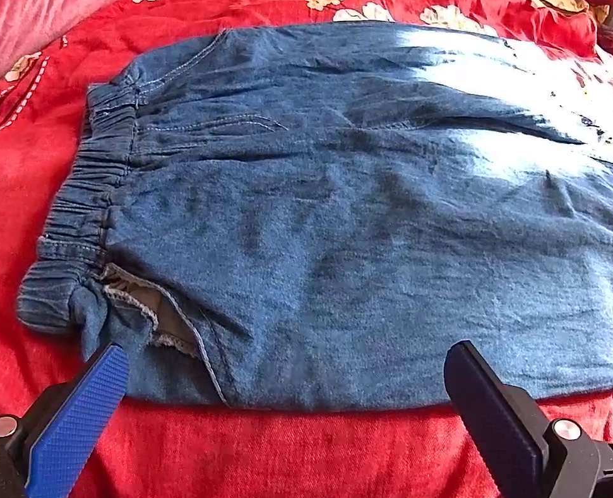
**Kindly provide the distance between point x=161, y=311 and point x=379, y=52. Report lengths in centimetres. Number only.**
27.9

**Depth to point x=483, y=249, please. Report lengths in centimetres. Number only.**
20.2

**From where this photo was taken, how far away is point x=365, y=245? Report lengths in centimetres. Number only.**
19.5

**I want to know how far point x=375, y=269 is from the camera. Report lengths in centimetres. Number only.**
18.9

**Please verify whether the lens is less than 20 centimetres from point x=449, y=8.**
nope

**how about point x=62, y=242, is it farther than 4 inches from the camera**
yep

